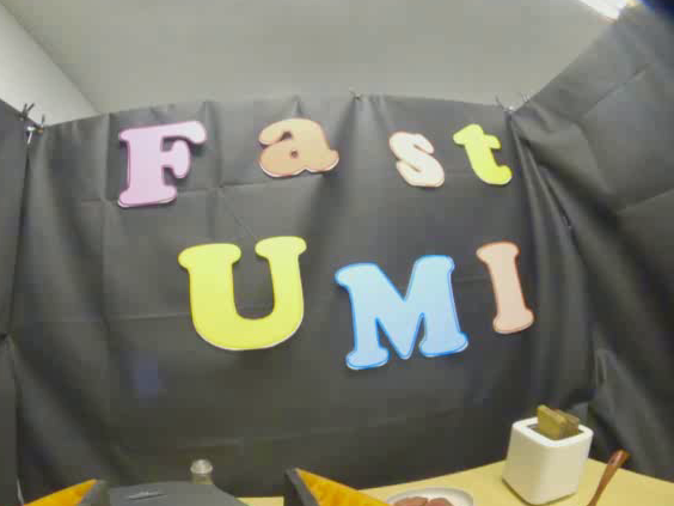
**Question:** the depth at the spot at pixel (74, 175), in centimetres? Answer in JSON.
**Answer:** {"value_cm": 104.6}

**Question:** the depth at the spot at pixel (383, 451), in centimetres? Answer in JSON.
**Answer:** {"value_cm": 93.0}

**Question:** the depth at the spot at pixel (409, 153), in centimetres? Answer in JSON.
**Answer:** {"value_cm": 127.9}

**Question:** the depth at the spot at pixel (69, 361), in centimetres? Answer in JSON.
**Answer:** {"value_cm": 82.5}

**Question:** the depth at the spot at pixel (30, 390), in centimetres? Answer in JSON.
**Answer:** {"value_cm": 75.8}

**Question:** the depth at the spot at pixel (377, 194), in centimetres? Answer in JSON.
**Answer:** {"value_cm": 119.2}

